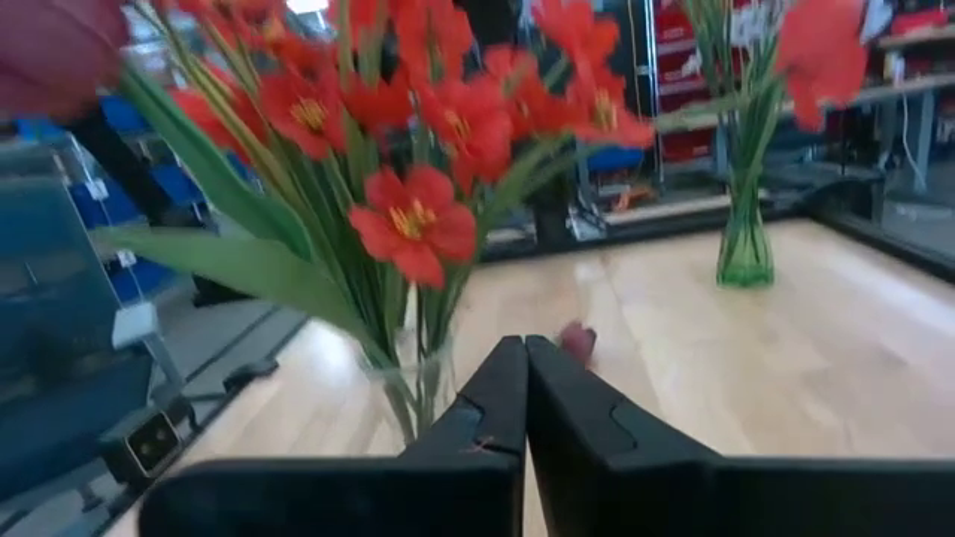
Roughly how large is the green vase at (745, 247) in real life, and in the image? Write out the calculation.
Physical size ≈ 10.7 cm
Edge pixels: (745, 190), (745, 287)
Apparent size = 287 - 190 = 97 px
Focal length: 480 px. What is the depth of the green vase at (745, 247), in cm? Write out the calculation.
Depth = focal length × physical size / apparent size = 480 × 10.7 / 97 = 52.9 cm
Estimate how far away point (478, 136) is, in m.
0.148
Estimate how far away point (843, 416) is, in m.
0.327
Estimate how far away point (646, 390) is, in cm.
39.5
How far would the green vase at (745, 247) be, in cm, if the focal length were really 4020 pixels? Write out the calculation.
Depth = focal length × physical size / apparent size = 4020 × 10.7 / 97 = 443.4 cm
